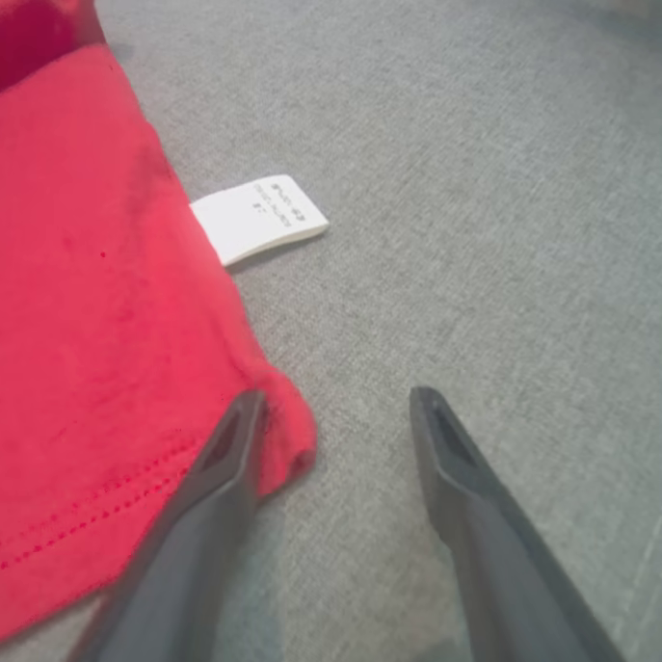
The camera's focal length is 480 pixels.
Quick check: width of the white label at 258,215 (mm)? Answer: 30 mm
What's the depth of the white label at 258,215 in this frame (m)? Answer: 0.132 m
